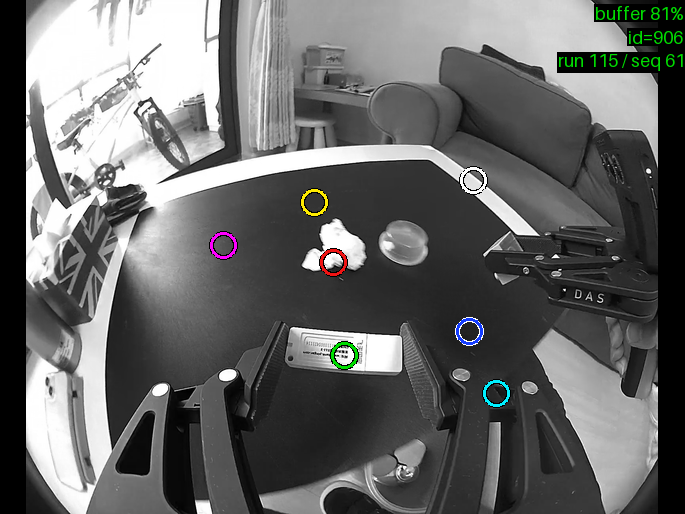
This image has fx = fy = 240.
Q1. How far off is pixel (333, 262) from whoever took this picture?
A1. 0.252 m

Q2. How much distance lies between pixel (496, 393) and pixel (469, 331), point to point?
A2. 0.182 m

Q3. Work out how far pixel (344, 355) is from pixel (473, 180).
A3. 0.541 m

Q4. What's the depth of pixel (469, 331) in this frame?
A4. 0.229 m

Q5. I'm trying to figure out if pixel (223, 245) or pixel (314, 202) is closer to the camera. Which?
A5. pixel (223, 245)

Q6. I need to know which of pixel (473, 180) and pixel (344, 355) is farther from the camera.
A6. pixel (473, 180)

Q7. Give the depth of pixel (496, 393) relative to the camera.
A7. 0.067 m

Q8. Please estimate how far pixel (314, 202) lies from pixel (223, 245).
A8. 0.149 m

